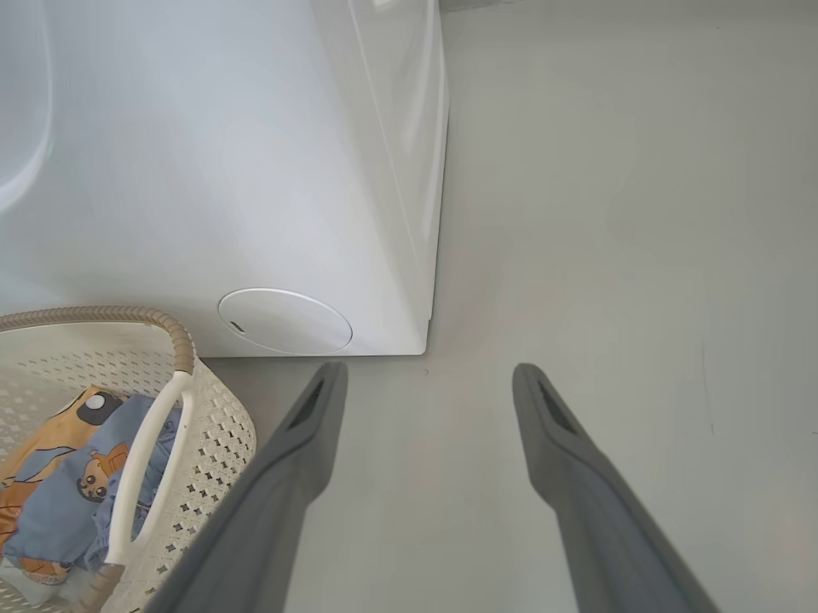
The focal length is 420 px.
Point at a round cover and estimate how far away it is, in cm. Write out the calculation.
Pixel: (284, 320)
Opposite edges: (218, 304), (349, 342)
Size in the image = sqrt((349 - 218)^2 + (342 - 304)^2) = 136 px
True size ≈ 10.6 cm
Distance = focal length * true size / size in the image = 420 * 10.6 / 136 = 32.7 cm
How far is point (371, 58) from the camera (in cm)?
23.1
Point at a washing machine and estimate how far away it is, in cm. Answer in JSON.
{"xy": [212, 169], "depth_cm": 22.0}
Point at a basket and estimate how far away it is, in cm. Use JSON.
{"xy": [212, 417], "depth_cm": 29.0}
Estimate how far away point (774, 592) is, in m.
0.259
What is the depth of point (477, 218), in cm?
52.2
